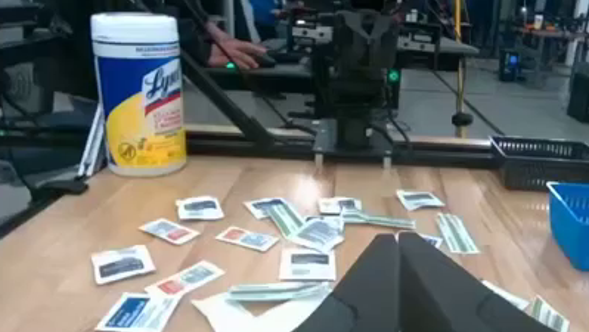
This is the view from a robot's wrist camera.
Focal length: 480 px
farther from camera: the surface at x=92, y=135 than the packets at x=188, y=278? Yep
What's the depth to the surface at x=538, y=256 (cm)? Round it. 48
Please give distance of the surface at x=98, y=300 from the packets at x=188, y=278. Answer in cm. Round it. 7
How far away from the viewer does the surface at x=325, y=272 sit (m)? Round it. 0.45
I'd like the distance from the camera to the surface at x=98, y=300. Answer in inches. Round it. 16
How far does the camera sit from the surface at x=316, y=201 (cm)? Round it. 61
